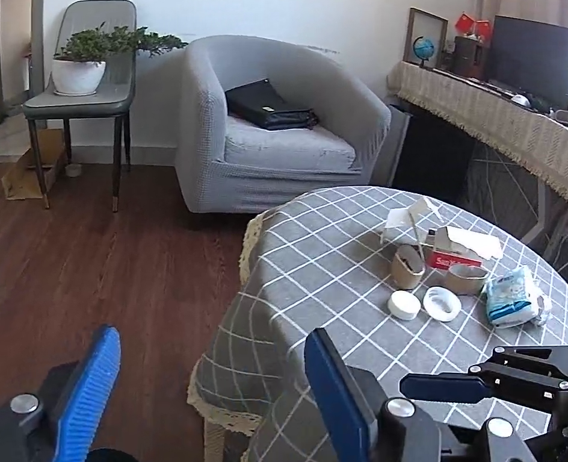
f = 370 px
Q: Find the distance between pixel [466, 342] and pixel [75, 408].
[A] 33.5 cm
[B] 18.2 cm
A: [A] 33.5 cm
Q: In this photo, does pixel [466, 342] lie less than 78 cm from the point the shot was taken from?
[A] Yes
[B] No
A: [A] Yes
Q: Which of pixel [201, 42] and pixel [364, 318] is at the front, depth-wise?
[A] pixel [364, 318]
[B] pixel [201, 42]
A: [A] pixel [364, 318]
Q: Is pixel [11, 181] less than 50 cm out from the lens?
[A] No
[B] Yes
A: [A] No
